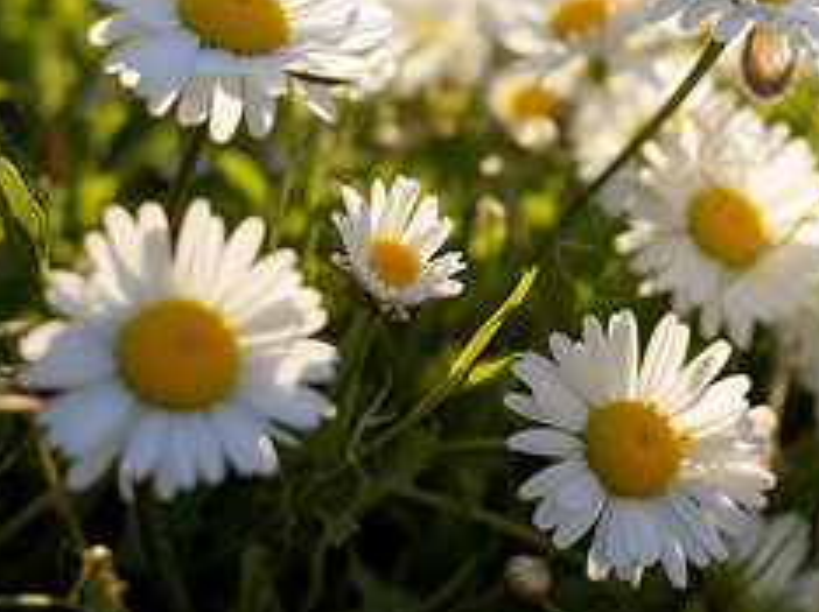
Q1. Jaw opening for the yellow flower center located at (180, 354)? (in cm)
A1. 1.4 cm or so.

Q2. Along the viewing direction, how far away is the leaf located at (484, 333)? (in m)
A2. Close to 0.306 m.

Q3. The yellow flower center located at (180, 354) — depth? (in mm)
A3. Looks like 268 mm.

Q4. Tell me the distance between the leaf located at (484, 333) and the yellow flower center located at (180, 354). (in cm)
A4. I'd say 4.9 cm.

